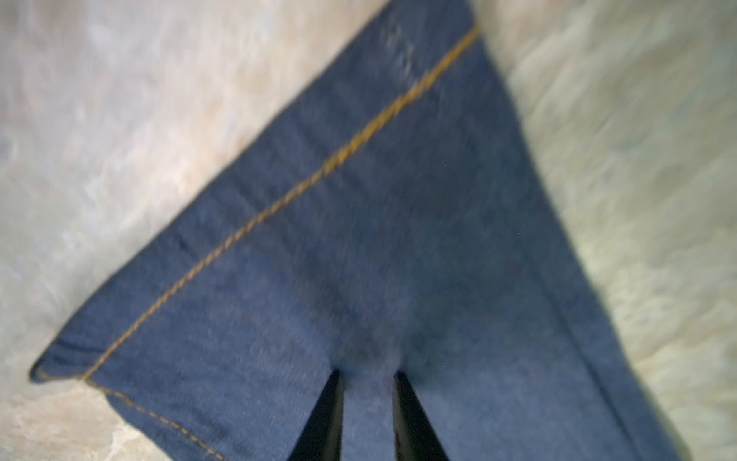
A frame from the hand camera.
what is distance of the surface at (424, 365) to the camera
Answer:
Around 9 cm
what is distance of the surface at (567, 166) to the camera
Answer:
Around 6 cm
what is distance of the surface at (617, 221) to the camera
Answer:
Around 7 cm
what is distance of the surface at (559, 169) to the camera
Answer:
Around 6 cm
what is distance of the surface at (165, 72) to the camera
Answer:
Around 6 cm
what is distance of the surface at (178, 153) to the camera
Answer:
Around 7 cm
